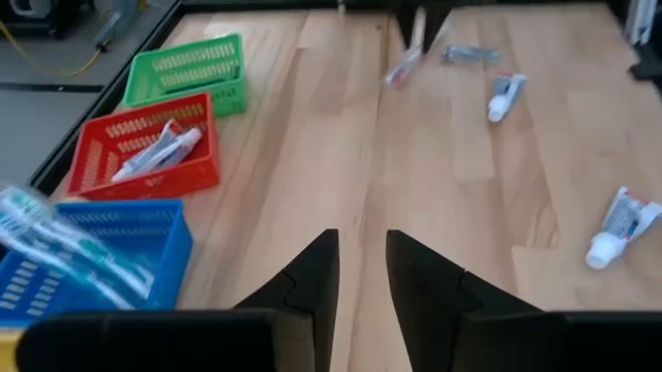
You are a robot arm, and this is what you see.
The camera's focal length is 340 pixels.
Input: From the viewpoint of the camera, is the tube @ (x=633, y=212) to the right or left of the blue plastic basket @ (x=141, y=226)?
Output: right
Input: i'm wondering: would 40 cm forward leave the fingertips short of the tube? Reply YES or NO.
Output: NO
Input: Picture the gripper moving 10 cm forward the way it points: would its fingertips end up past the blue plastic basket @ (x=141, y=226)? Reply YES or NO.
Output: NO
